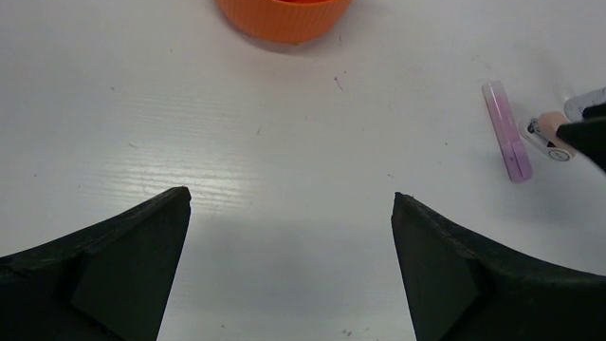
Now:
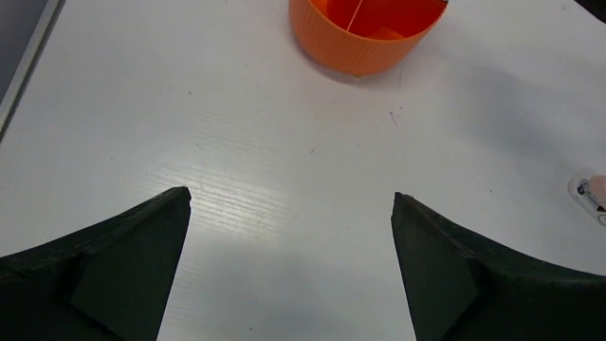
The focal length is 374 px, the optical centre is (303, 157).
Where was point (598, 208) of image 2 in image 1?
[548, 144]
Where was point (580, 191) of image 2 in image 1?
[530, 130]
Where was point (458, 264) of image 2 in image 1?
on the gripper
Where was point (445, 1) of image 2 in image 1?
out of view
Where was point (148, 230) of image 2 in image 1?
on the gripper
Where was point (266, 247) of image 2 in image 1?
[226, 241]
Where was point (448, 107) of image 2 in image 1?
[393, 64]
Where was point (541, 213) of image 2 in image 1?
[497, 157]
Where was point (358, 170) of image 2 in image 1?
[309, 144]
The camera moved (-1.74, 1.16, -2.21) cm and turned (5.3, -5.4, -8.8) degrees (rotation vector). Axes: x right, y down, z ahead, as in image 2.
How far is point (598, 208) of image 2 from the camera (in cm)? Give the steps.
Match in image 1: (548, 144)
Lens distortion: small
Without the rotation = (548, 144) rotated by (-5.3, 5.4, 8.8) degrees = (600, 222)
Disparity in y = 222 - 208 = 14 px
Pixels from centre = 222 - 157 = 65 px
Depth = (focal length × move down - pixels from centre × move ahead) / disparity = (374 × 1.16 - 65 × (-2.21)) / 14 = (433.84 - (-143.65)) / 14 = 577.49 / 14 = 41.2 cm
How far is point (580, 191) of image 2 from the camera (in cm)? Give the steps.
Match in image 1: (530, 130)
Lens distortion: small
Without the rotation = (530, 130) rotated by (-5.3, 5.4, 8.8) degrees = (581, 204)
Disparity in y = 204 - 191 = 13 px
Pixels from centre = 204 - 157 = 47 px
Depth = (focal length × move down - pixels from centre × move ahead) / disparity = (374 × 1.16 - 47 × (-2.21)) / 13 = (433.84 - (-103.87)) / 13 = 537.71 / 13 = 41.4 cm
